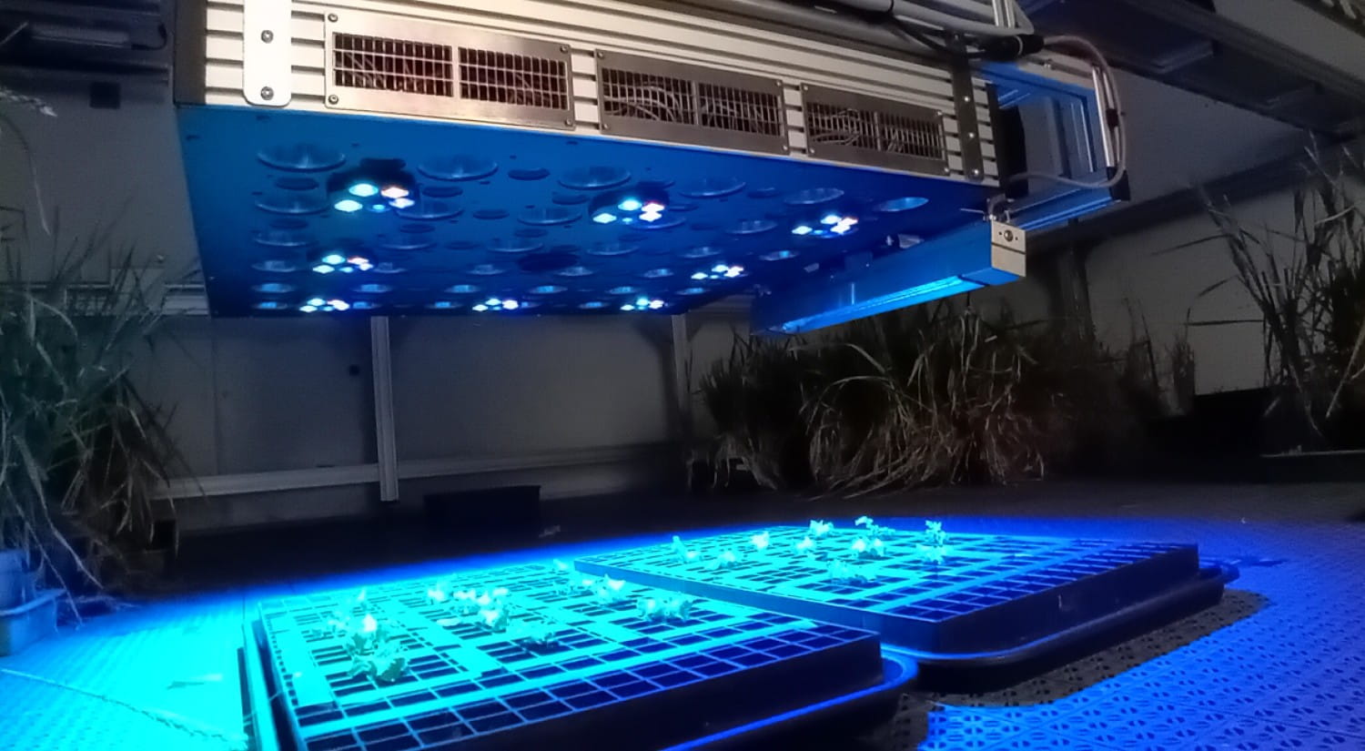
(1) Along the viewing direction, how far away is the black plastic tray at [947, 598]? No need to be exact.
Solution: Approx. 683 mm.
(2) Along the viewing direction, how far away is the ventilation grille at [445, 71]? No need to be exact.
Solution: Approx. 826 mm.
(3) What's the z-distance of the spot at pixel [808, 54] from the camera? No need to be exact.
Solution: Approx. 998 mm.
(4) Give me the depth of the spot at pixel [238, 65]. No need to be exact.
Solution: Approx. 768 mm.
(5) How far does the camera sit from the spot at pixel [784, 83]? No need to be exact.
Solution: Approx. 977 mm.
